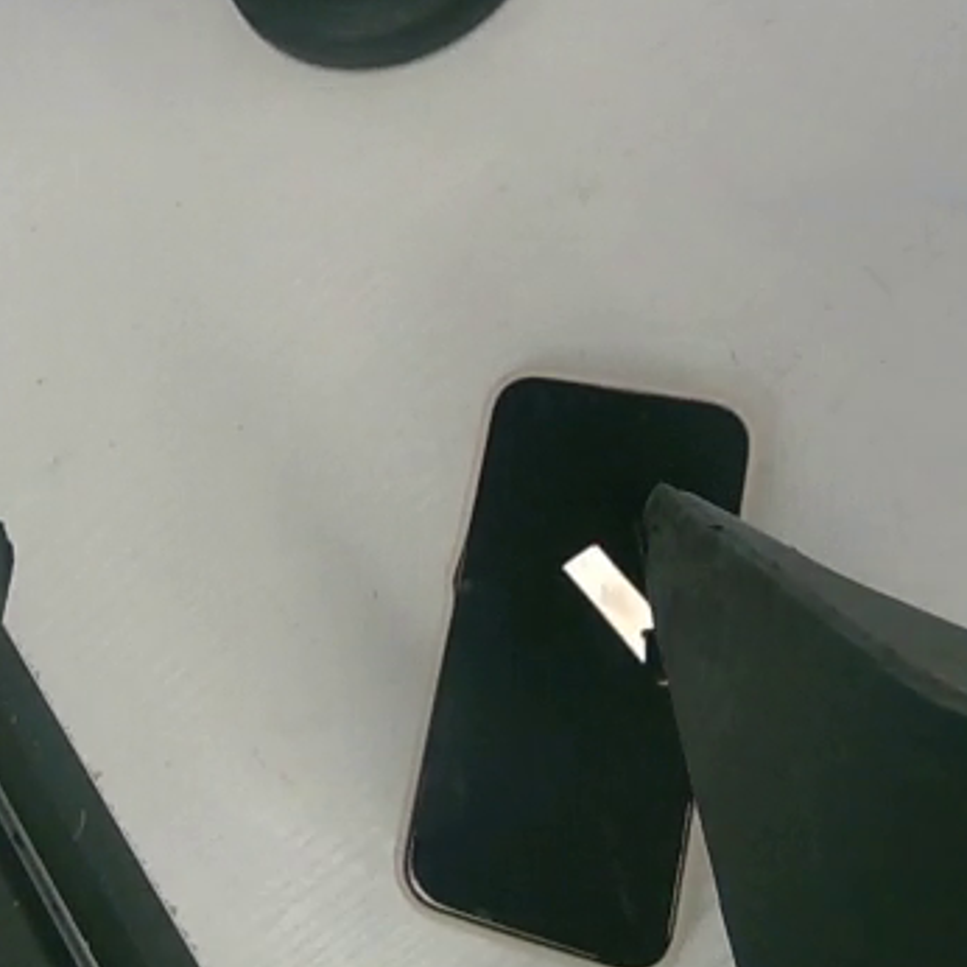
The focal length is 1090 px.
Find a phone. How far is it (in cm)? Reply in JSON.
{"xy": [551, 803], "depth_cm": 28.0}
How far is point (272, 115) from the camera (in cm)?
36.4
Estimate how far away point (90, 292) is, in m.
0.369
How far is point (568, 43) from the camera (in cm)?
33.9
